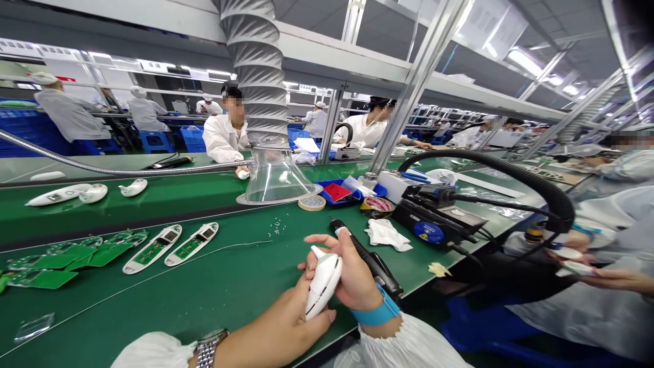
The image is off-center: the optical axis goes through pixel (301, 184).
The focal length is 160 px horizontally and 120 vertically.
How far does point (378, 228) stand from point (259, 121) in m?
0.41

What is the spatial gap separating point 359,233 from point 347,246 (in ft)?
0.68

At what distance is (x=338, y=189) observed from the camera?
0.51m

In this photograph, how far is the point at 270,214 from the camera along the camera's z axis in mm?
440

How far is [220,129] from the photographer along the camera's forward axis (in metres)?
0.92

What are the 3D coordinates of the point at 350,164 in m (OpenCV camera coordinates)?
(0.319, -0.170, 1.038)

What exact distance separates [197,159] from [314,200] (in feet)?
2.55

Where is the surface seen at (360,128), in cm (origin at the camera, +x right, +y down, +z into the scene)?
(50.1, -62.4, 135.5)

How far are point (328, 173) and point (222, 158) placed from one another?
63.6 centimetres

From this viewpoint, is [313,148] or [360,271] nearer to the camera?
[360,271]

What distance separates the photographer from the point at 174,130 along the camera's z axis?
4381 millimetres

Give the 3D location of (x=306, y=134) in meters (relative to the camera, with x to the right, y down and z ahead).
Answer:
(0.102, -1.367, 3.324)

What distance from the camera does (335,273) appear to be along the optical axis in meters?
0.20

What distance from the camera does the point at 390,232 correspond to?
1.281ft

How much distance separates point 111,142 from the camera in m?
2.60

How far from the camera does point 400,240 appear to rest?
0.38m

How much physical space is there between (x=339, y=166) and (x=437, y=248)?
2.344 feet

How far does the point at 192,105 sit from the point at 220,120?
11.414 ft

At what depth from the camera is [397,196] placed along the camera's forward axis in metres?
0.55
